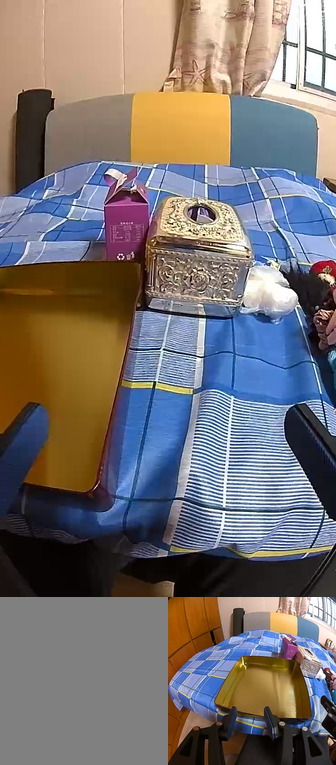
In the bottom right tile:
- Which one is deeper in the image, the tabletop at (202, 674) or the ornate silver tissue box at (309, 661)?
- the tabletop
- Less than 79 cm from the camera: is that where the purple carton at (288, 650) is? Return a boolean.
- true
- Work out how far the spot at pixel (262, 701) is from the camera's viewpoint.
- 25.7 cm
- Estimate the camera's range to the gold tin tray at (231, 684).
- 30.6 cm
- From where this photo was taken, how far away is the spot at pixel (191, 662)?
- 55.8 cm
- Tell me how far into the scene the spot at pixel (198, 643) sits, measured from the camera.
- 78.2 cm
